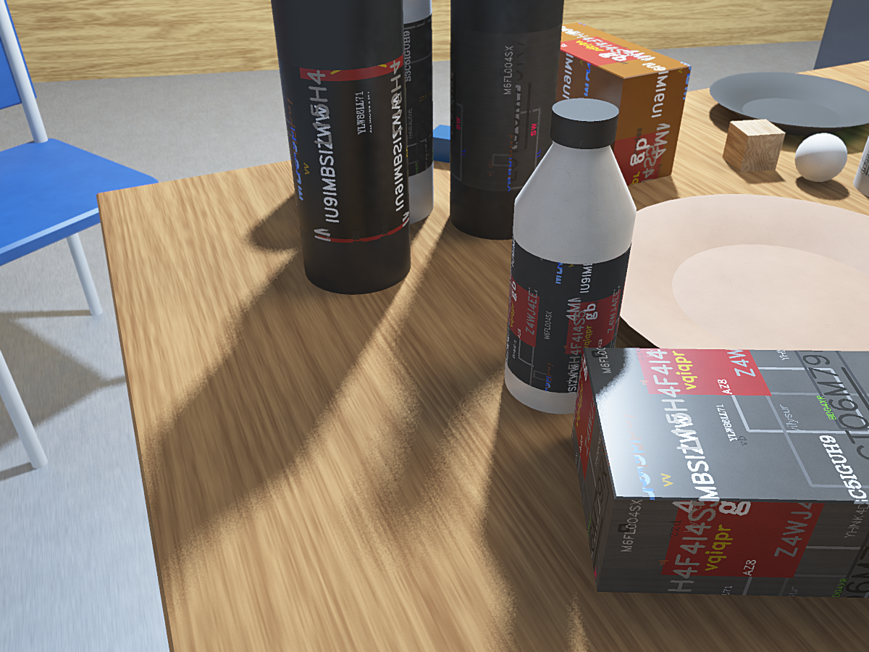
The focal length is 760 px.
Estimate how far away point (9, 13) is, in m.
1.53
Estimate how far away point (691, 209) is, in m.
0.58
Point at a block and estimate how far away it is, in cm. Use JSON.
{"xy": [753, 145], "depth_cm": 65.4}
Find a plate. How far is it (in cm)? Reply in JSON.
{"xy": [794, 101], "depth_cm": 80.2}
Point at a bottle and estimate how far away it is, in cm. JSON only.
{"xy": [568, 257], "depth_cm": 35.7}
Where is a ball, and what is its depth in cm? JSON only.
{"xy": [820, 157], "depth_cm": 62.4}
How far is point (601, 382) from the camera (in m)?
0.34
